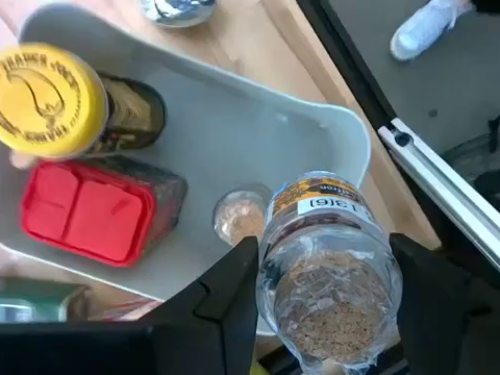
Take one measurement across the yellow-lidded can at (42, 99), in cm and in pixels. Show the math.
True size ≈ 4.7 cm
Edges: (31, 153), (54, 47)
Size in pixels = √((54 - 31)² + (153 - 47)²) = 108 px
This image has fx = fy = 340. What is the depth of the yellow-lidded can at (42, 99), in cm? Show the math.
Depth = focal length × true size / size in pixels = 340 × 4.7 / 108 = 14.8 cm
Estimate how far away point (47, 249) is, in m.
0.190
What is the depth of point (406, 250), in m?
0.091
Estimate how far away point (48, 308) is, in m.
0.243
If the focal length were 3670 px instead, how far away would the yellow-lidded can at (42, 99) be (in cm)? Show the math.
Depth = focal length × true size / size in pixels = 3670 × 4.7 / 108 = 159.7 cm
